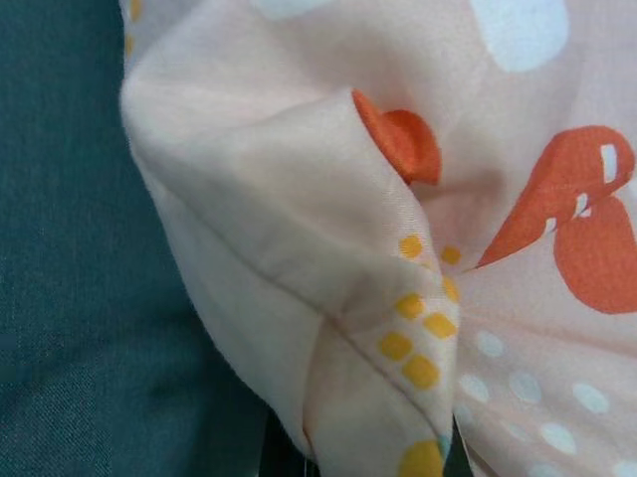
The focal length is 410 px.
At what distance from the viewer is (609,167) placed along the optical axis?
77 mm

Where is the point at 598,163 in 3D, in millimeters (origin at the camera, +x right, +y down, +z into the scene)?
(53, -14, 76)

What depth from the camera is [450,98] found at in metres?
0.06

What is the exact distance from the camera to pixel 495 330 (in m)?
0.09

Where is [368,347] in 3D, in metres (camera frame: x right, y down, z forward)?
(0.007, 0.015, 0.057)

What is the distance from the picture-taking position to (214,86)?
0.06 m

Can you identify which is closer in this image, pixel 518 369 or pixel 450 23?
pixel 450 23

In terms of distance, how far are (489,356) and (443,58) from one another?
0.06 meters

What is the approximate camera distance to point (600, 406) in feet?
0.27

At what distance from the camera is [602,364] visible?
0.277 feet

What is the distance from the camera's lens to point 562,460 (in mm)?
79

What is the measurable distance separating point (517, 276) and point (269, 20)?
68 mm

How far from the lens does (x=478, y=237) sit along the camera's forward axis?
0.08m

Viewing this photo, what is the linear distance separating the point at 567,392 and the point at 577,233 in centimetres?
3.3

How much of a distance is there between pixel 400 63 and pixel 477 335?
0.06m

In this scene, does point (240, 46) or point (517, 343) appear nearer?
point (240, 46)

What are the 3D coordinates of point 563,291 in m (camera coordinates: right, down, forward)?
(0.051, 0.011, 0.085)

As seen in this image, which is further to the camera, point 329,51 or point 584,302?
point 584,302

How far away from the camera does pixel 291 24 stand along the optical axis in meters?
0.06
